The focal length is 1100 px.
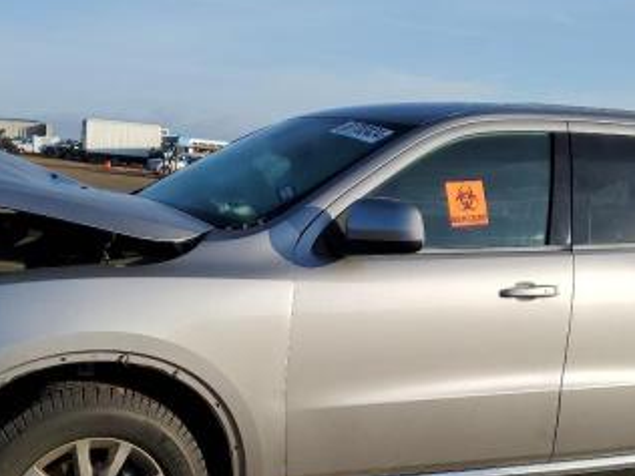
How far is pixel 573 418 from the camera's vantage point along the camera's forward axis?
4267 mm

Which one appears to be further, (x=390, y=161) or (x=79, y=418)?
(x=390, y=161)

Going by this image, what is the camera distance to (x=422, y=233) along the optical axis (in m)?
3.87

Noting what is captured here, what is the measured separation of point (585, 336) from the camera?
4250 mm

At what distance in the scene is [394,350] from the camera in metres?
3.86

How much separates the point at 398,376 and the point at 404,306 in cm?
25

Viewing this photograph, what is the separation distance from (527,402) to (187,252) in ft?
4.74

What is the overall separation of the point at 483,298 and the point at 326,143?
941 mm

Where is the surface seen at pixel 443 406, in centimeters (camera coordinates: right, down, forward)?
(46, 62, 398)

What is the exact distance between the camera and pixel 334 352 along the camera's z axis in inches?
149

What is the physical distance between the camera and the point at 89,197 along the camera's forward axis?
3773 millimetres

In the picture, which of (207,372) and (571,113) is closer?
(207,372)

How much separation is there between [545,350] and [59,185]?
1.91 metres

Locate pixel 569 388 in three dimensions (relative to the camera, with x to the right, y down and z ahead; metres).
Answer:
(0.99, 0.59, 4.24)

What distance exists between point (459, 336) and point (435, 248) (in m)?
0.34

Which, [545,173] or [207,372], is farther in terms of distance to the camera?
[545,173]

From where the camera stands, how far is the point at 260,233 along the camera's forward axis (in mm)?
3817

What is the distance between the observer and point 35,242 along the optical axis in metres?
3.85

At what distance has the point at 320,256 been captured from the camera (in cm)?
382

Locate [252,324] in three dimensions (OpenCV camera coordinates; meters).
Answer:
(-0.22, 0.29, 3.66)

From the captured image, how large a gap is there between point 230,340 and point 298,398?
33 centimetres
